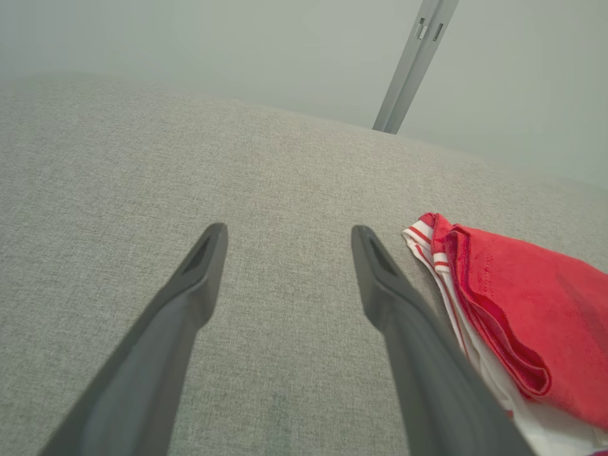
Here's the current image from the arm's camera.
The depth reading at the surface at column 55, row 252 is 18.2 cm.
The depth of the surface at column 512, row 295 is 20.7 cm.
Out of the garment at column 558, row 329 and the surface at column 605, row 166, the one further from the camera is the surface at column 605, row 166.
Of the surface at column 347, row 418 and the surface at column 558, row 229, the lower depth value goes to the surface at column 347, row 418.
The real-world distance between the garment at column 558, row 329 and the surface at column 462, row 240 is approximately 7.6 cm.
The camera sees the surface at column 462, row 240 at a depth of 22.5 cm.
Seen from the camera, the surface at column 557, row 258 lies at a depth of 23.5 cm.
